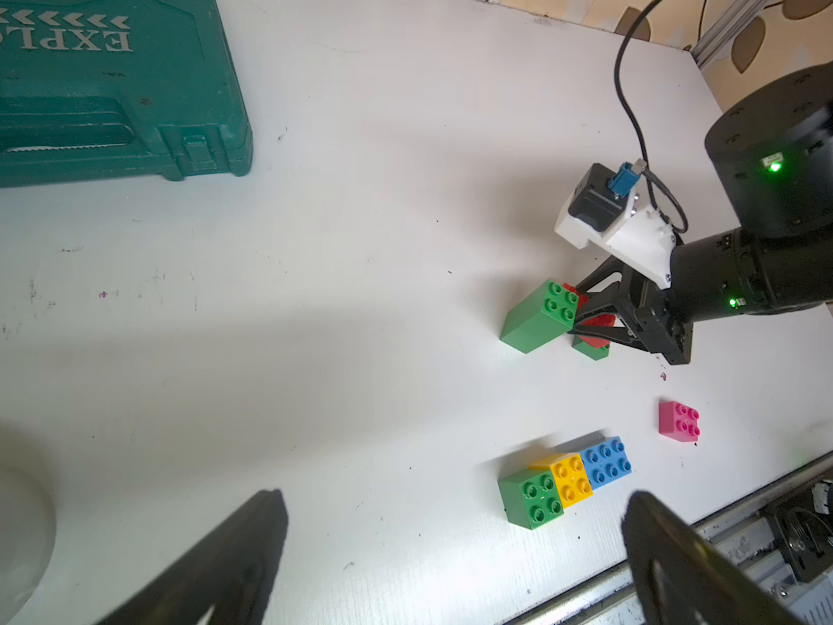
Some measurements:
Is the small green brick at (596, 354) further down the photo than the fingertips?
No.
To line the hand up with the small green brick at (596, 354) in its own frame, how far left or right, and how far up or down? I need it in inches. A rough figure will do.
Move 6 inches to the right and 5 inches down.
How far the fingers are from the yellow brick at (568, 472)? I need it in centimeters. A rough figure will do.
Something like 21 centimeters.
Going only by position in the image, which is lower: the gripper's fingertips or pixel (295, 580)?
In the image, pixel (295, 580) appears lower than the gripper's fingertips.
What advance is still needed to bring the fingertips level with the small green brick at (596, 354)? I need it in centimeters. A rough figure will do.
About 25 centimeters along the axis.
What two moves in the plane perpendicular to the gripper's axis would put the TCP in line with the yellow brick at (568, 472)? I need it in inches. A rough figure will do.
The alignment correction needed for the yellow brick at (568, 472) in the gripper's frame is 4 inches to the right and 6 inches down.
